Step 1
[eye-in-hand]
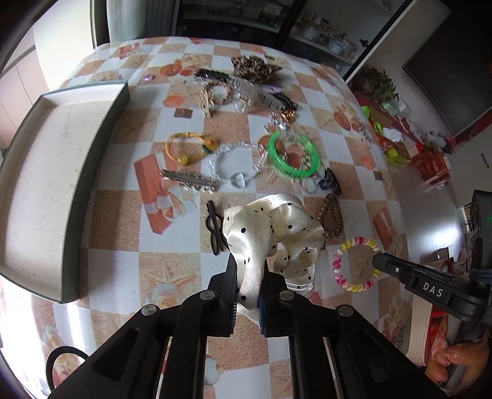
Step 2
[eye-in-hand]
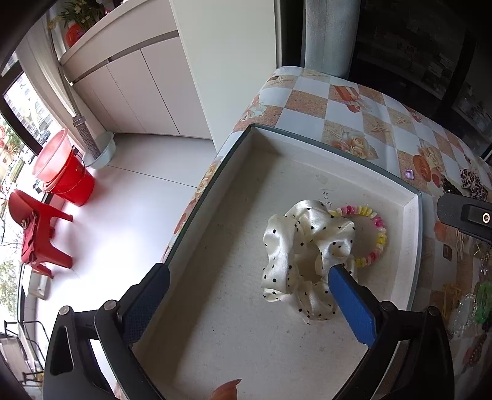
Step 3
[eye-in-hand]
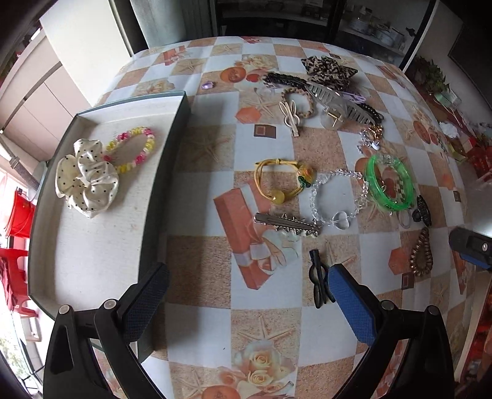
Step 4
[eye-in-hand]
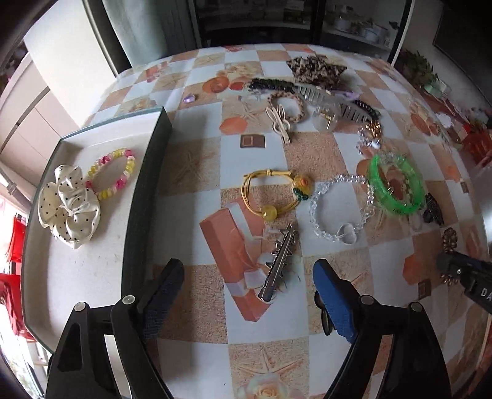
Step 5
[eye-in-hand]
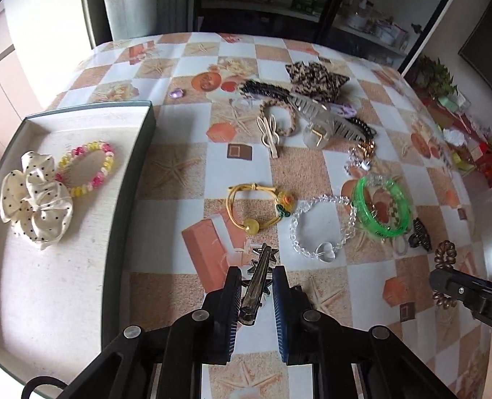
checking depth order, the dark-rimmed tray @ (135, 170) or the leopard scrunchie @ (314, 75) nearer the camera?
The dark-rimmed tray.
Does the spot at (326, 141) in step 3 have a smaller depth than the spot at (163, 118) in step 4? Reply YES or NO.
NO.
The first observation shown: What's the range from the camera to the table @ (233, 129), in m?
~0.244 metres.
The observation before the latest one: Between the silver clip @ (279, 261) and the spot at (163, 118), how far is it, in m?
~0.185 metres.
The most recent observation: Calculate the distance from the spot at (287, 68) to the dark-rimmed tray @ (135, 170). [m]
~0.247 metres.
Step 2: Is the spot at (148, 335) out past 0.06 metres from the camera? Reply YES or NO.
YES.
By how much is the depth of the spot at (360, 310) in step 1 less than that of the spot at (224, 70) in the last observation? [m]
0.087 metres.
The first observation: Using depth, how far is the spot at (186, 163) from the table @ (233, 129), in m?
~0.086 metres.
